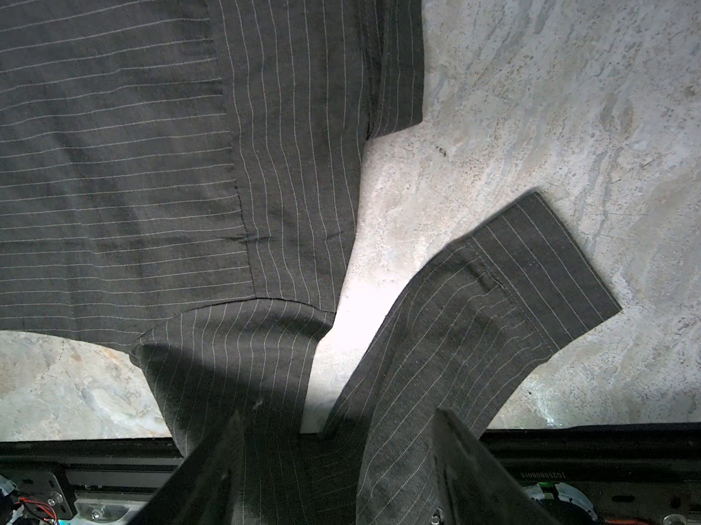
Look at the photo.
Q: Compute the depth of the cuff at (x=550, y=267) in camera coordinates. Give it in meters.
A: 0.214 meters
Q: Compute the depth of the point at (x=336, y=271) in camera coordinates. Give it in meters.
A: 0.231 meters
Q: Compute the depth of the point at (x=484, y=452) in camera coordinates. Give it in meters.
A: 0.076 meters
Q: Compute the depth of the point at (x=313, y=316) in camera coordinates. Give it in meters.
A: 0.240 meters
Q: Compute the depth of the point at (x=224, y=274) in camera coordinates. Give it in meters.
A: 0.239 meters
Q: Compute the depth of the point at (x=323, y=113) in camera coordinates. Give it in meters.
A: 0.205 meters
